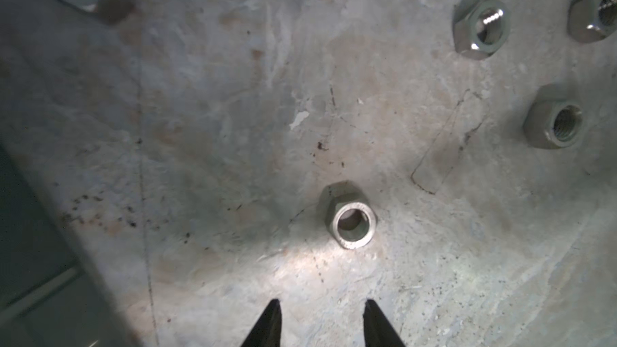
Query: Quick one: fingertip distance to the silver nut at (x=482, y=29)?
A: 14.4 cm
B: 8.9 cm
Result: A: 14.4 cm
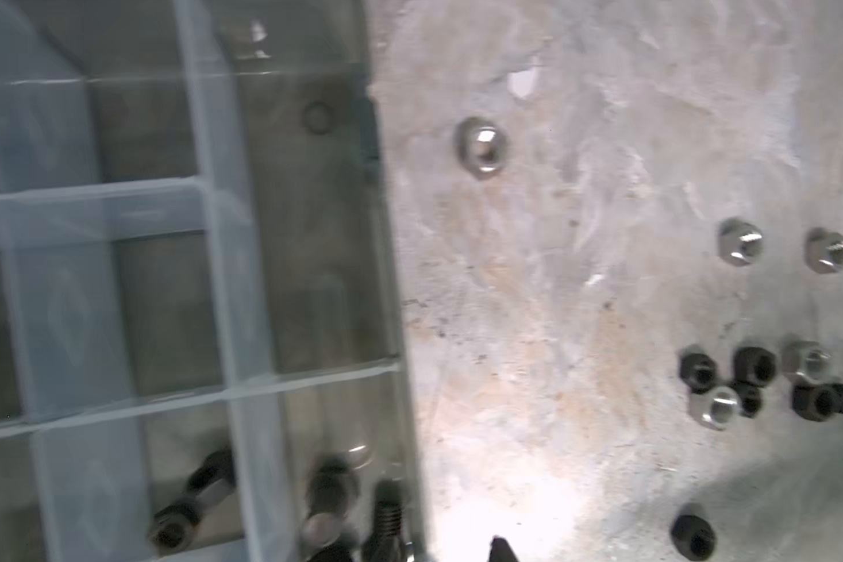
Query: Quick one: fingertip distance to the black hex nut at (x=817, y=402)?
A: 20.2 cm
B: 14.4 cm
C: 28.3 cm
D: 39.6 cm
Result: C: 28.3 cm
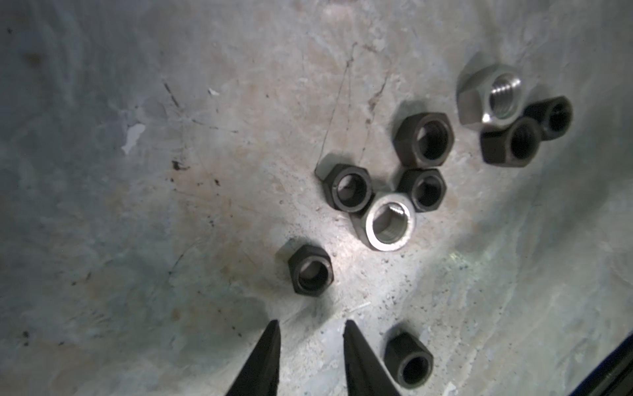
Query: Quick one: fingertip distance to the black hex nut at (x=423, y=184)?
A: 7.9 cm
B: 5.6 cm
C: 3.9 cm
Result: A: 7.9 cm
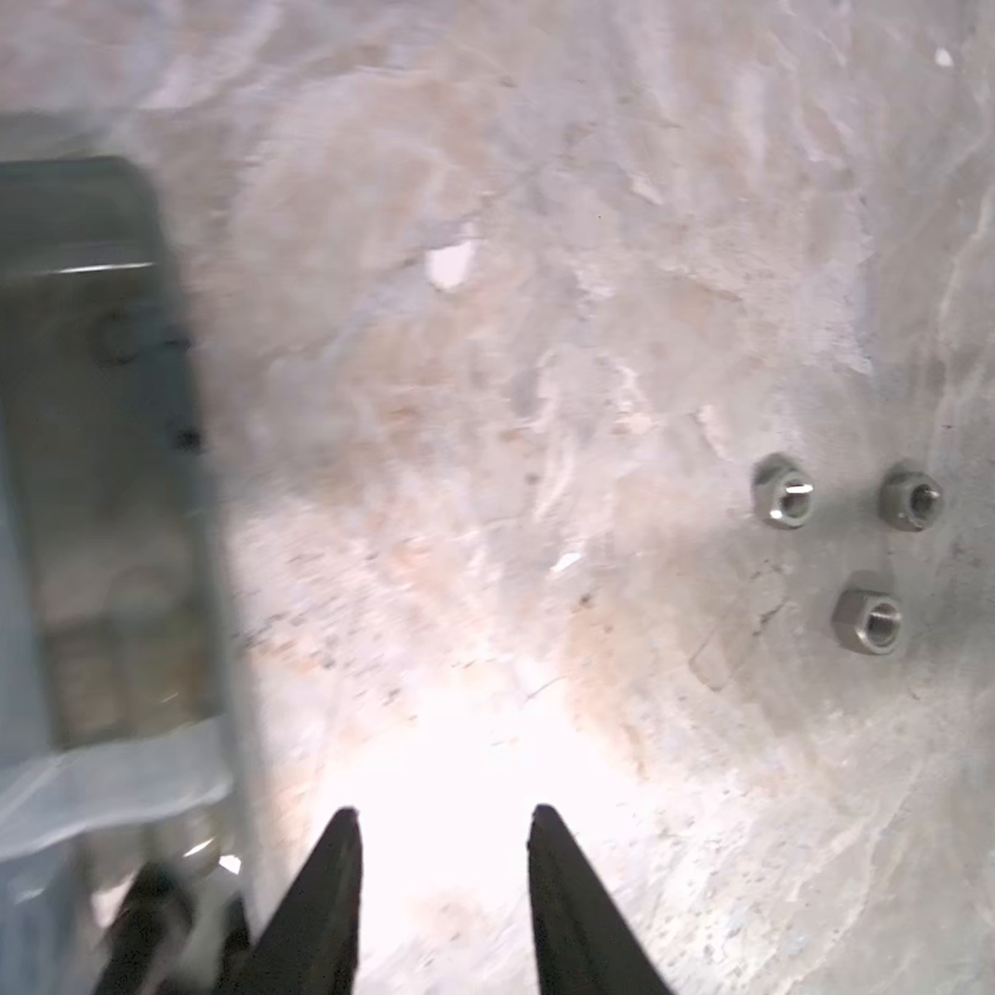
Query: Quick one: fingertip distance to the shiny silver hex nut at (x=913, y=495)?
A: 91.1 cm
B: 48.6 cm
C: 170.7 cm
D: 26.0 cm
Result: D: 26.0 cm
